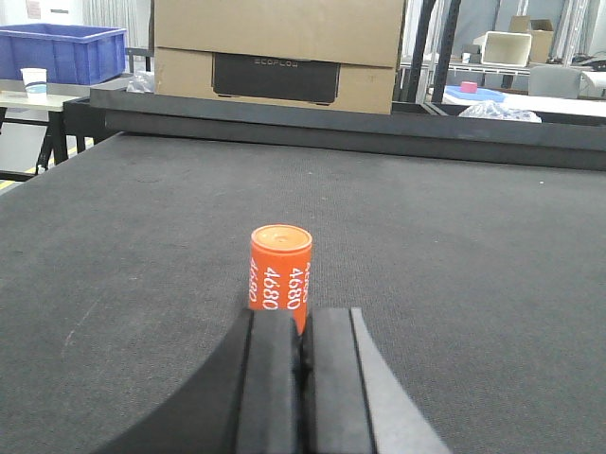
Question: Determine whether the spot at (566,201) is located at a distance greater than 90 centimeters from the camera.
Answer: no

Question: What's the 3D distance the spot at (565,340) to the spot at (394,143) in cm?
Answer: 56.7

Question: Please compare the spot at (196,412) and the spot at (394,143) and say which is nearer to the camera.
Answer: spot at (196,412)

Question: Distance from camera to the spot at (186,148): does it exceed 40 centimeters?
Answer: yes

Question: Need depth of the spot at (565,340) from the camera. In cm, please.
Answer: 38.8

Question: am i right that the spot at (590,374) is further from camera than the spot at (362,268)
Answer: no

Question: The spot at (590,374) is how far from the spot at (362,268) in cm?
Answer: 20.9

